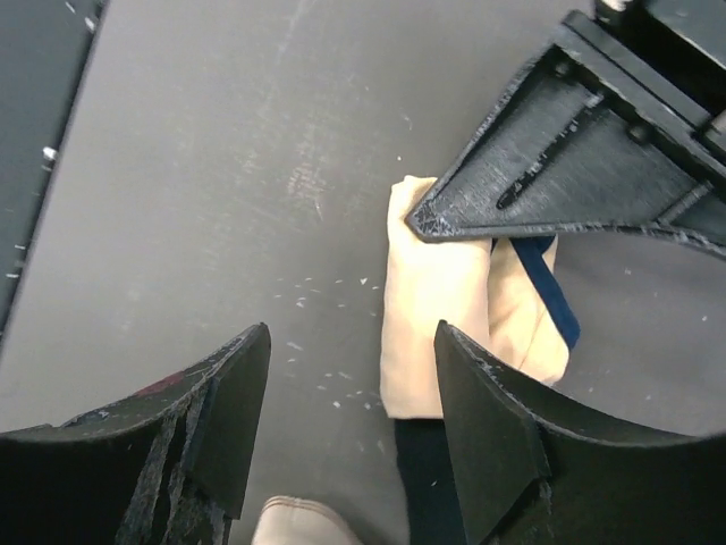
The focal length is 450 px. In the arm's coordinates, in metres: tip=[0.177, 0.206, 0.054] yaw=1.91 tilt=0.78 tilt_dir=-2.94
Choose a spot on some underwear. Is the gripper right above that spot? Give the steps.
Underwear: pixel (432, 307)
Going straight down, the gripper lands at: (338, 311)
Gap right in the picture ≈ 0.031 m
Gap up in the picture ≈ 0.008 m
Picture right, in the arm's axes = (cos(yaw), sin(yaw)) = (cos(1.91), sin(1.91)) = (-0.333, 0.943)
Picture up, in the arm's axes = (-sin(yaw), cos(yaw)) = (-0.943, -0.333)
Move = gap right × picture right + gap up × picture up = 0.031 × (-0.333, 0.943) + 0.008 × (-0.943, -0.333) = (-0.018, 0.027) m
Target = tip + move = (0.177, 0.206) + (-0.018, 0.027) = (0.159, 0.233) m
Length of the move = √((-0.018)² + 0.027²) = 0.032 m
Lined up (within 0.02 m)? 0.032 ≥ 0.02, so no
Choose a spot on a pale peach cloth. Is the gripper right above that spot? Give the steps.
Pale peach cloth: pixel (297, 525)
Going straight down, the gripper lands at: (338, 311)
Gap right in the picture ≈ -0.018 m
Gap up in the picture ≈ -0.085 m
Picture right, in the arm's axes = (cos(yaw), sin(yaw)) = (cos(1.91), sin(1.91)) = (-0.333, 0.943)
Picture up, in the arm's axes = (-sin(yaw), cos(yaw)) = (-0.943, -0.333)
Move = gap right × picture right + gap up × picture up = -0.018 × (-0.333, 0.943) + (-0.085) × (-0.943, -0.333) = (0.086, 0.011) m
Target = tip + move = (0.177, 0.206) + (0.086, 0.011) = (0.263, 0.217) m
Length of the move = √(0.086² + 0.011²) = 0.087 m
Lined up (within 0.02 m)? 0.087 ≥ 0.02, so no
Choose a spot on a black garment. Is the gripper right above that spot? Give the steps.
Black garment: pixel (436, 477)
Going straight down, the gripper lands at: (338, 311)
Gap right in the picture ≈ 0.037 m
Gap up in the picture ≈ -0.064 m
Picture right, in the arm's axes = (cos(yaw), sin(yaw)) = (cos(1.91), sin(1.91)) = (-0.333, 0.943)
Picture up, in the arm's axes = (-sin(yaw), cos(yaw)) = (-0.943, -0.333)
Move = gap right × picture right + gap up × picture up = 0.037 × (-0.333, 0.943) + (-0.064) × (-0.943, -0.333) = (0.048, 0.056) m
Target = tip + move = (0.177, 0.206) + (0.048, 0.056) = (0.225, 0.262) m
Length of the move = √(0.048² + 0.056²) = 0.074 m
Lined up (within 0.02 m)? 0.074 ≥ 0.02, so no
